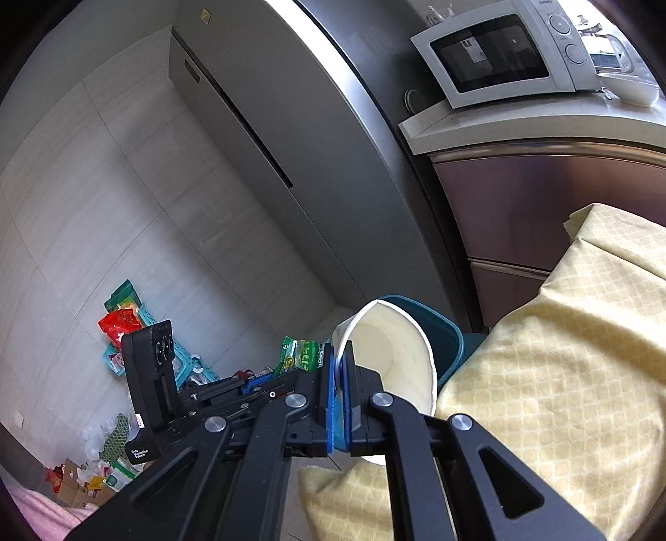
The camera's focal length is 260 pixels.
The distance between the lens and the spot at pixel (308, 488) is 16.7 cm.
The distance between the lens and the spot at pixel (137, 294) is 100.9 cm.
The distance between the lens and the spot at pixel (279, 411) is 7.3 cm.
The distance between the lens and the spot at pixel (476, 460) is 4.9 cm.
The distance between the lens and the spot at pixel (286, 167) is 81.6 cm.
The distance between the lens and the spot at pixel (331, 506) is 14.7 cm.
